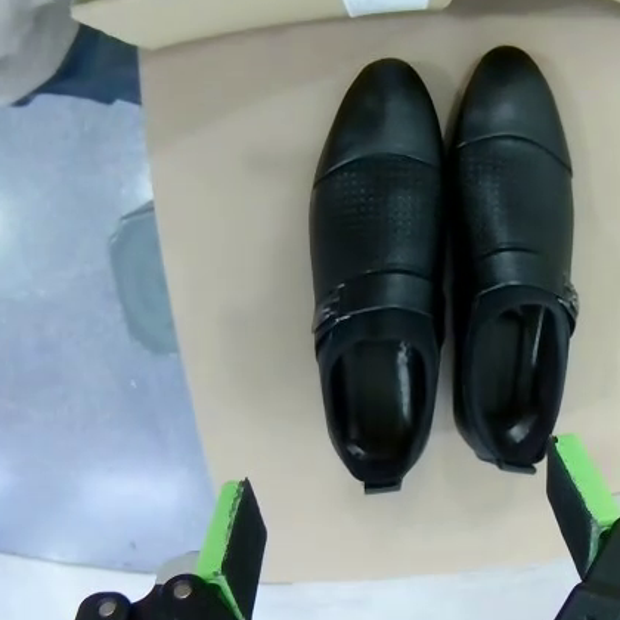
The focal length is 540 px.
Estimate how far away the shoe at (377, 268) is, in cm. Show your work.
Real size ~ 27.2 cm
Edge pixels: (377, 62), (377, 492)
Apparent size = 492 - 62 = 430 px
Distance = focal length * real size / apparent size = 540 * 27.2 / 430 = 34.2 cm
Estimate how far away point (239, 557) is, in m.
0.11
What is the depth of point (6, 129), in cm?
121.8
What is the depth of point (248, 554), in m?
0.12
